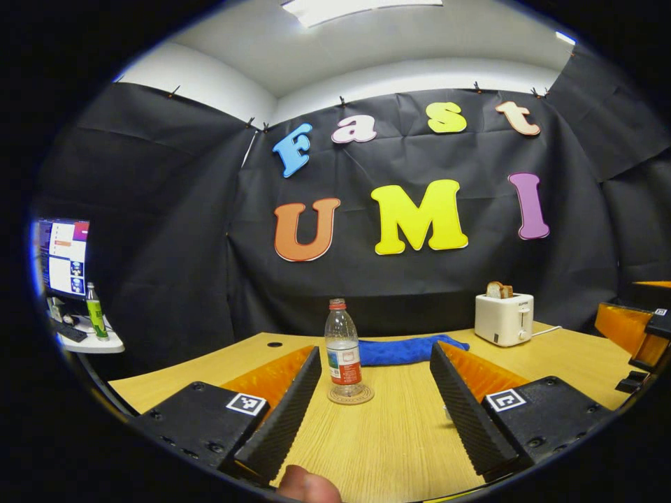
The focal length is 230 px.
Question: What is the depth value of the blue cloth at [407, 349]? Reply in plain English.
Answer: The blue cloth at [407, 349] is at a depth of 515 mm.

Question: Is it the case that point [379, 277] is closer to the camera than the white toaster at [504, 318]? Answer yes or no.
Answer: No.

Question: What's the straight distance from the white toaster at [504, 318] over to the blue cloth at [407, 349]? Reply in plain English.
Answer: From the white toaster at [504, 318] to the blue cloth at [407, 349] it is 276 mm.

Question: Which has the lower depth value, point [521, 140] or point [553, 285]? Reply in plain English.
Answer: The nearer to the camera, of point [521, 140] and point [553, 285], is point [553, 285].

